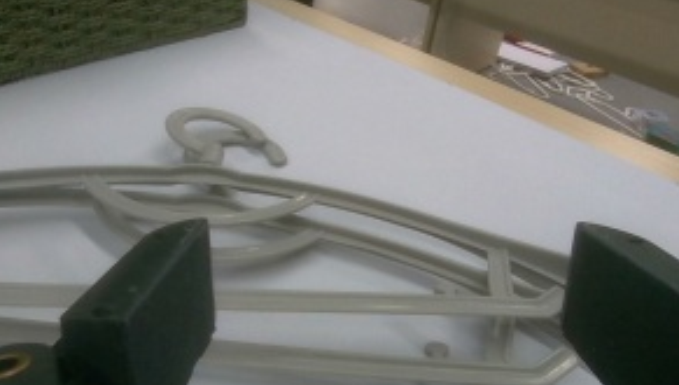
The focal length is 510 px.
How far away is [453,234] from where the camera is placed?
27.6cm

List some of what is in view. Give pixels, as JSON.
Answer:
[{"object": "hangers", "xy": [281, 304]}]

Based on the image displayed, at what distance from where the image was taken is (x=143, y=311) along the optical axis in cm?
7.0

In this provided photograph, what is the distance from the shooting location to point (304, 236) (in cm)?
27.2

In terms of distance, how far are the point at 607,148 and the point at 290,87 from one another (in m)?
0.288

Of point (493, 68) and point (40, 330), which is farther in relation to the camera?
point (493, 68)

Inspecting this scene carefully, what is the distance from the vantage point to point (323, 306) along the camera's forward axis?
0.237 m

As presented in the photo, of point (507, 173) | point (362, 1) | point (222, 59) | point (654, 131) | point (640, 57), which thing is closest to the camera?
point (507, 173)

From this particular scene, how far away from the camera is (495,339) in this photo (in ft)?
0.766

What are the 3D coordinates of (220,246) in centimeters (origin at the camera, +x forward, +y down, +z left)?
(26.8, 2.9, 6.3)

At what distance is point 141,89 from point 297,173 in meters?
0.156

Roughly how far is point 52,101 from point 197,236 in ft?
1.097

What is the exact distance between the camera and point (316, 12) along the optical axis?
612 mm

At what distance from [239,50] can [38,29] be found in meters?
0.162

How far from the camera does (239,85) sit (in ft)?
1.372

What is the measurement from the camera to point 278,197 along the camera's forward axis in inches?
12.01

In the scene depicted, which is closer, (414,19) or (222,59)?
(222,59)

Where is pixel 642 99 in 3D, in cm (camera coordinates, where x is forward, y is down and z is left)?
(215.5, -39.6, -129.0)
